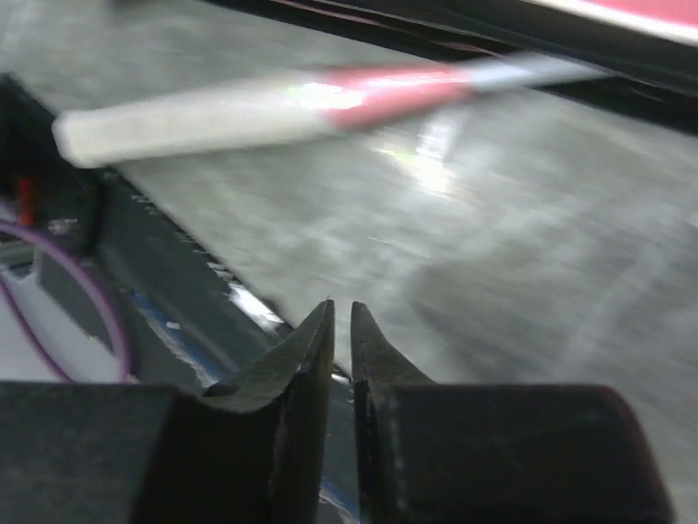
Input: Is point <494, 22> nearer than 6 cm to the camera or not?
Output: No
Input: Point <298, 399>: more than 12 cm from the lens or not?
Output: No
Input: Estimate the distance between the camera and point <492, 223>.
Output: About 15.3 cm.
Input: I'd like to know how much farther point <278, 100> is than point <663, 54> from where the camera is.
Output: Close to 4.5 cm.
Input: Tell me the distance from the camera to point <664, 362>.
Output: Point <664, 362> sits about 13.8 cm away.
Input: From the camera, how far is point <402, 206>?
Output: I'd estimate 16.8 cm.
Input: How far from point <402, 206> is point <278, 100>?
Output: Just about 6.3 cm.
Input: How far is it from point <663, 54> over to point <298, 399>?
Output: About 13.4 cm.
